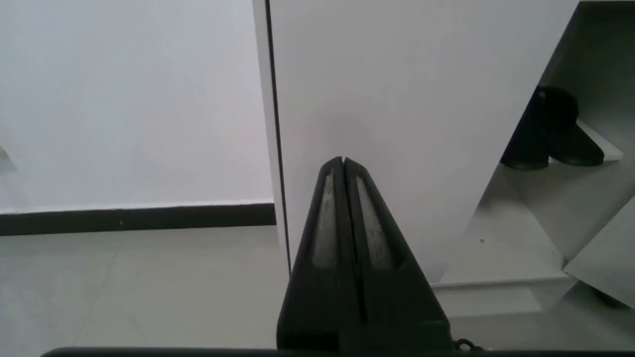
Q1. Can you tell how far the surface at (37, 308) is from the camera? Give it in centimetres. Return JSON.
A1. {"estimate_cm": 57.6}

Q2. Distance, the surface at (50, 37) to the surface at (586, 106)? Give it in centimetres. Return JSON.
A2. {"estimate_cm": 74.4}

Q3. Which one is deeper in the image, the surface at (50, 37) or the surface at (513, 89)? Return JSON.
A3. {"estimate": "surface at (50, 37)"}

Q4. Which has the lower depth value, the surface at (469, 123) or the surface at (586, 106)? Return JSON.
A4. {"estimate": "surface at (469, 123)"}

